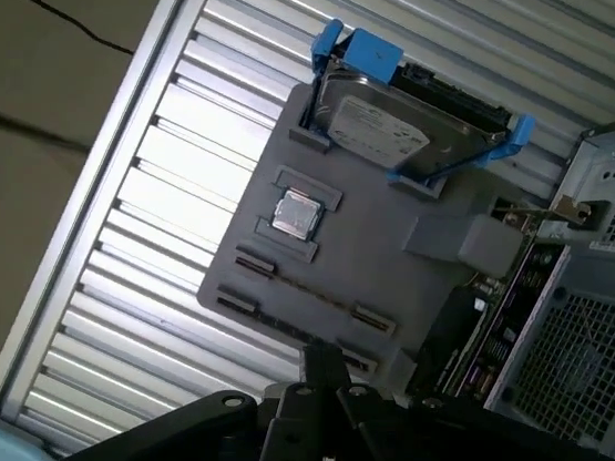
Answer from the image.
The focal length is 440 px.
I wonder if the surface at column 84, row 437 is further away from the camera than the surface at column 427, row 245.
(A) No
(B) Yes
B
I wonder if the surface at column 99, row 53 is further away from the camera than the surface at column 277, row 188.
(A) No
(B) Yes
B
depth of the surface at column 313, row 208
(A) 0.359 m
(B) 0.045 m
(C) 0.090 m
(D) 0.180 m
A
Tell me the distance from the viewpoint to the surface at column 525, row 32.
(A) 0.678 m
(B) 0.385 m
B
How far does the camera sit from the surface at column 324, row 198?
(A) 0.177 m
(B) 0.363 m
B
